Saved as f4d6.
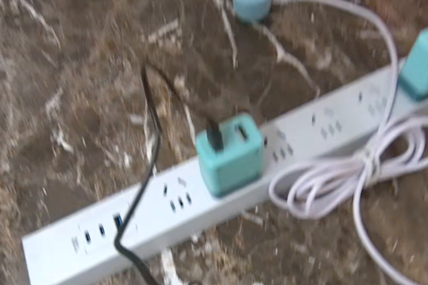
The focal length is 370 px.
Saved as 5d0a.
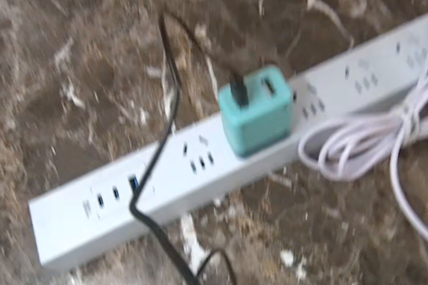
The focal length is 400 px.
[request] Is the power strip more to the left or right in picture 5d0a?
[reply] Left.
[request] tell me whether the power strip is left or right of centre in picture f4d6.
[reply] Left.
